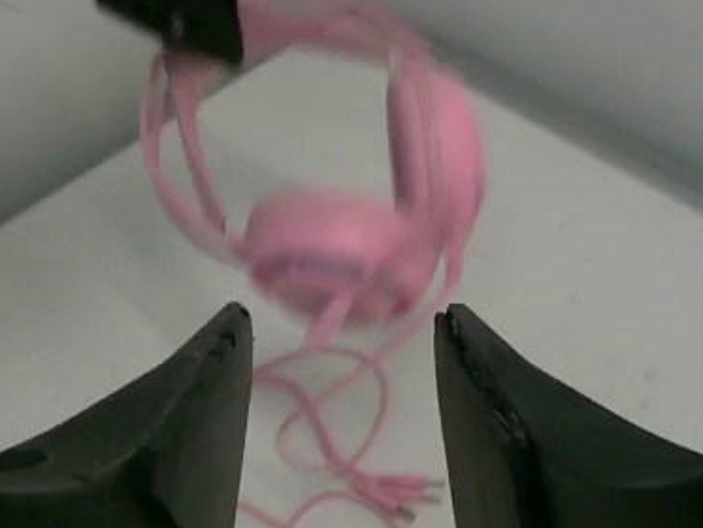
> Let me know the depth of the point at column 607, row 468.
About 2.7 in.
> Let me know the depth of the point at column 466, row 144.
About 15.0 in.
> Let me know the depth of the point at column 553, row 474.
About 2.6 in.
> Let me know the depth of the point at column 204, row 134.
About 31.2 in.
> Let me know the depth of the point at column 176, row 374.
About 4.1 in.
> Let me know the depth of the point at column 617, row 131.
About 30.0 in.
